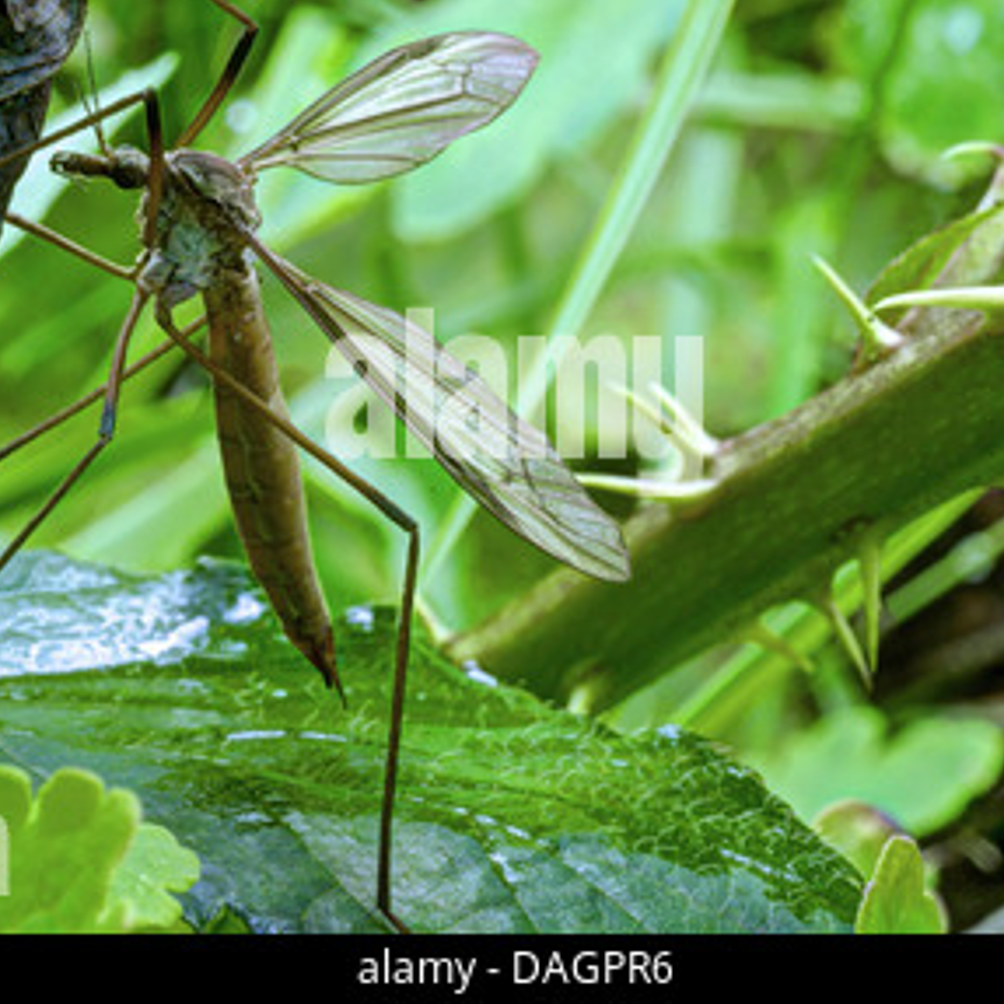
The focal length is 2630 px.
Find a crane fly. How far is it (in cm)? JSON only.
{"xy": [358, 327], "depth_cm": 12.8}
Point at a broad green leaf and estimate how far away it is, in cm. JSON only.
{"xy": [323, 757], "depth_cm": 12.2}
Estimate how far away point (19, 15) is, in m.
0.11
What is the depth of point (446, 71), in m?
0.13
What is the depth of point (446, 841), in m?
0.12
